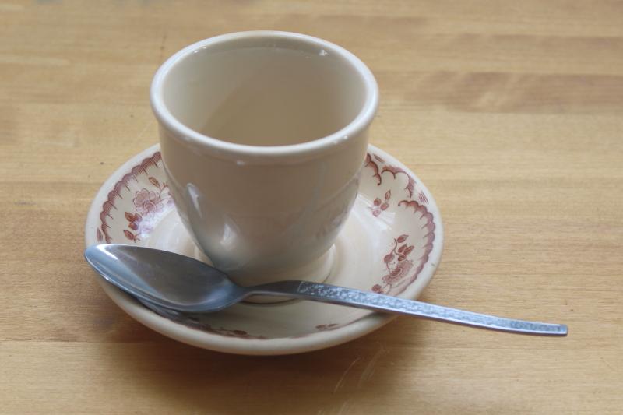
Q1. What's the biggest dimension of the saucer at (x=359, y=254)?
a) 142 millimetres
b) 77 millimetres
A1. a)

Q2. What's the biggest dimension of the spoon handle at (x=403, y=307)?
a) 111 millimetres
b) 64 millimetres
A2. a)

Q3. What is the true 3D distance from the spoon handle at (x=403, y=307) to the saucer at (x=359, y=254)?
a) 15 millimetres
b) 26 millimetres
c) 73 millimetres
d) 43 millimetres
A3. c)

